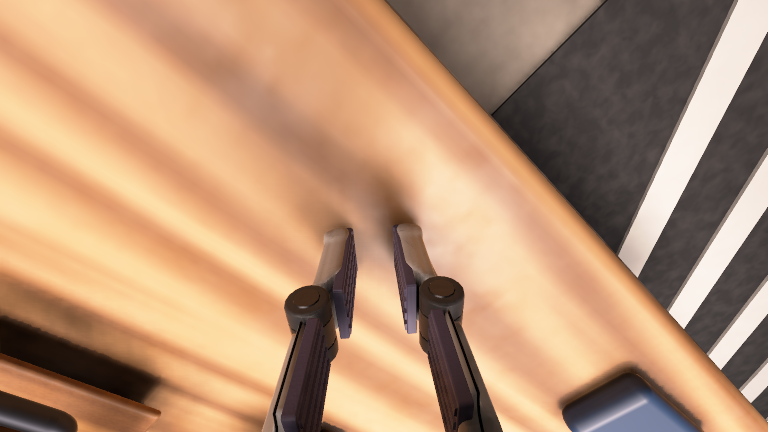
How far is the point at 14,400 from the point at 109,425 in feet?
0.209

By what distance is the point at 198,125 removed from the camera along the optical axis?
0.118 m

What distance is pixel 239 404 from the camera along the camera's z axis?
0.201 meters

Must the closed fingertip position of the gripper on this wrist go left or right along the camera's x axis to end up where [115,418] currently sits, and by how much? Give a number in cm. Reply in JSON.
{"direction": "left", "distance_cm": 14.7}

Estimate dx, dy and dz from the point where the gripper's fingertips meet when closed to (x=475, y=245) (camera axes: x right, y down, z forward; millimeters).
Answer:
(50, -7, 16)

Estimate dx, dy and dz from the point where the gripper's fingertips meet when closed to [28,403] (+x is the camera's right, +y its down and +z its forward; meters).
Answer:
(-0.146, 0.057, -0.007)

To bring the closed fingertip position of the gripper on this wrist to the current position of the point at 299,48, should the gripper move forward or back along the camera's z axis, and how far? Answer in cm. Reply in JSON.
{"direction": "back", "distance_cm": 2.7}

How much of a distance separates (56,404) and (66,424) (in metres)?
0.049

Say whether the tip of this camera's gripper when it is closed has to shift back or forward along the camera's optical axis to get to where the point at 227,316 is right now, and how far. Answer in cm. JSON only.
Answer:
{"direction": "forward", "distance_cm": 3.0}

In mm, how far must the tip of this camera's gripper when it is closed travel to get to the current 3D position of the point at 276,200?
53

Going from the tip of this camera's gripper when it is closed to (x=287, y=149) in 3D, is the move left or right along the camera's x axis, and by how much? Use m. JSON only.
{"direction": "left", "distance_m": 0.036}

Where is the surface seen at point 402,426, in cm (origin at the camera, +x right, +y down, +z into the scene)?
(1.4, 15.5, 22.2)

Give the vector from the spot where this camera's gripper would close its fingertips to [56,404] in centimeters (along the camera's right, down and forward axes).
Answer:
(-17.1, 7.9, 2.7)

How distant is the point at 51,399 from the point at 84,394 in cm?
1.8

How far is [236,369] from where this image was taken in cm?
18.5

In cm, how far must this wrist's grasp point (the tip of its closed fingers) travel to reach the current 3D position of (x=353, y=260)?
1.0

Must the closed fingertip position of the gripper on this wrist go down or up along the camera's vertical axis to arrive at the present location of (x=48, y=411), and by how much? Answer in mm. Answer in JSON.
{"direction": "down", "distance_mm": 62}

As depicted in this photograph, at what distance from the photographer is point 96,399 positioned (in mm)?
162

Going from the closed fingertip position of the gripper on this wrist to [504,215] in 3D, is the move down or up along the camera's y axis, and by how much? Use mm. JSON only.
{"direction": "up", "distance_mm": 22}

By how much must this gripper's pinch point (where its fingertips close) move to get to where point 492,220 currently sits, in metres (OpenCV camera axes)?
(0.056, -0.020, 0.010)
